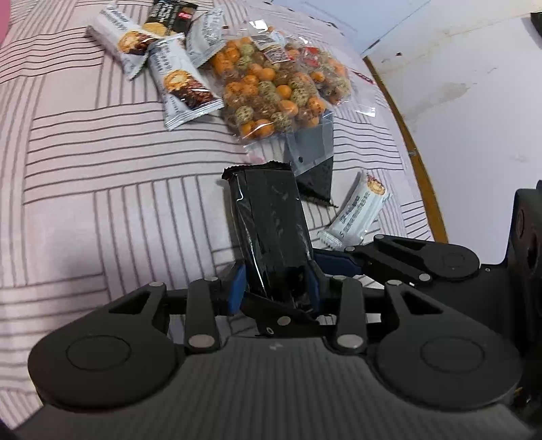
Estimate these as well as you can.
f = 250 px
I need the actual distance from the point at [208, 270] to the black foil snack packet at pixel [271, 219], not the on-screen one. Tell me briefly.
Roughly 5.5 cm.

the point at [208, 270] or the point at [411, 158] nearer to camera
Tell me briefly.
The nearer one is the point at [208, 270].

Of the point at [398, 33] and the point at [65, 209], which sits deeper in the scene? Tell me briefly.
I'd go with the point at [398, 33].

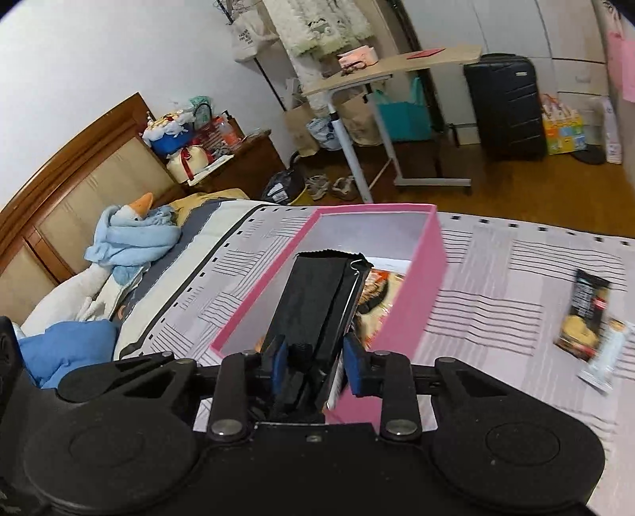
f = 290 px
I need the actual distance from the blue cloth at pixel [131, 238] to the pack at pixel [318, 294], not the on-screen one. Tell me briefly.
Roughly 96.4 cm.

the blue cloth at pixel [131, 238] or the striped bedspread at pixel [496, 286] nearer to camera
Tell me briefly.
The nearer one is the striped bedspread.

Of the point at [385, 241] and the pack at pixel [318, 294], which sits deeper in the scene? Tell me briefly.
I'd go with the point at [385, 241].

